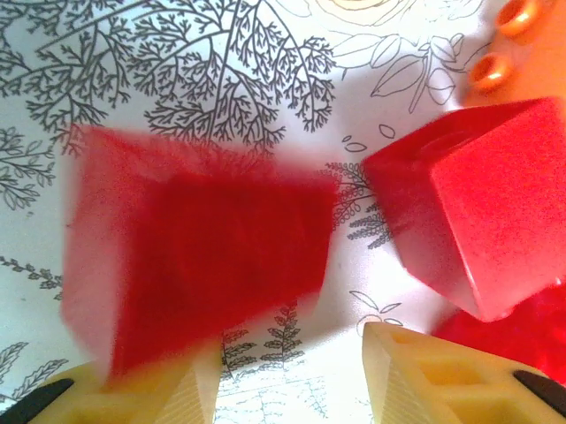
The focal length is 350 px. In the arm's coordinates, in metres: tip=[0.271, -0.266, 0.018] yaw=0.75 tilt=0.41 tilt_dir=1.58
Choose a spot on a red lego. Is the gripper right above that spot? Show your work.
Red lego: pixel (470, 189)
Going straight down, the gripper lands at: (287, 330)
Error right in the image: about 0.030 m
Error up in the image: about 0.042 m
Image right, in the arm's axes = (cos(yaw), sin(yaw)) = (cos(0.75), sin(0.75)) = (0.732, 0.682)
Image up, in the arm's axes = (-sin(yaw), cos(yaw)) = (-0.682, 0.732)
Move = error right * image right + error up * image up = 0.030 * (0.732, 0.682) + 0.042 * (-0.682, 0.732) = (-0.007, 0.051) m
New position = tip + move = (0.271, -0.266) + (-0.007, 0.051) = (0.264, -0.215) m
Distance to move = sqrt((-0.007)^2 + 0.051^2) = 0.051 m
Lined up (within 0.02 m)? 0.051 >= 0.02, so no
